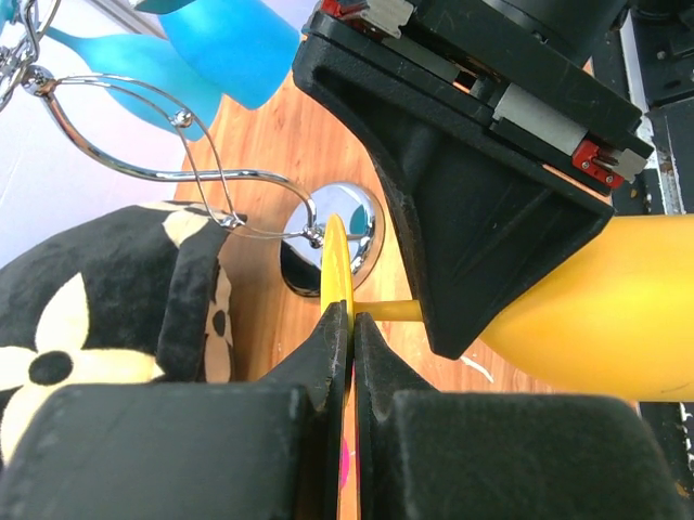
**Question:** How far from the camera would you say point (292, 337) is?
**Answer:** 494 millimetres

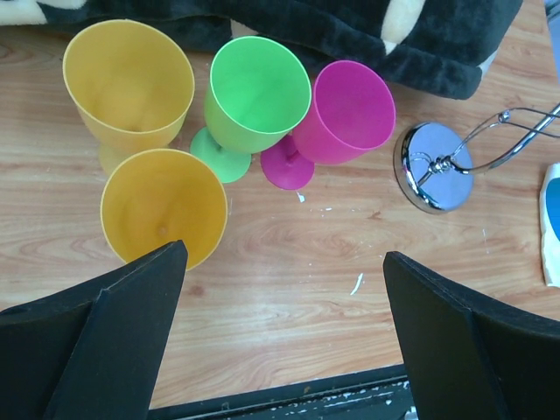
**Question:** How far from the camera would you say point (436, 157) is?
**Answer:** 521 millimetres

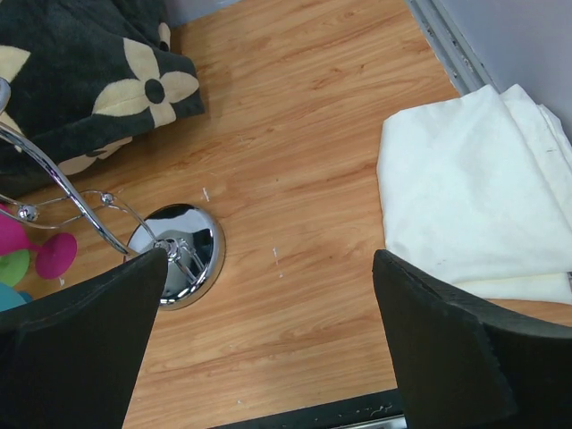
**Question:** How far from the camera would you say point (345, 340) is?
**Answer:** 380 millimetres

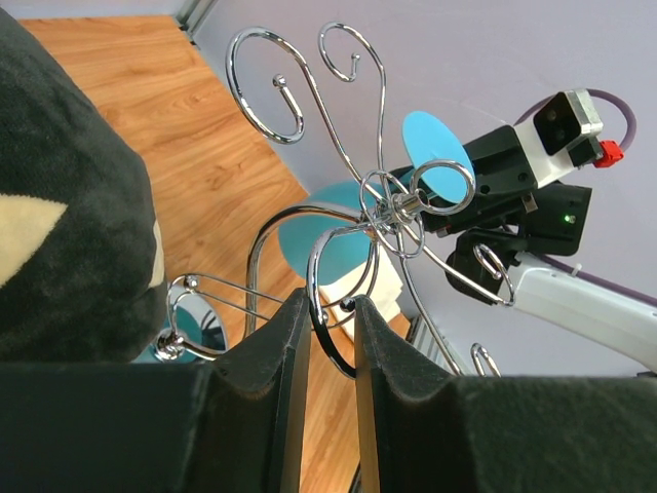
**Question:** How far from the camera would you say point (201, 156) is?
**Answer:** 590 millimetres

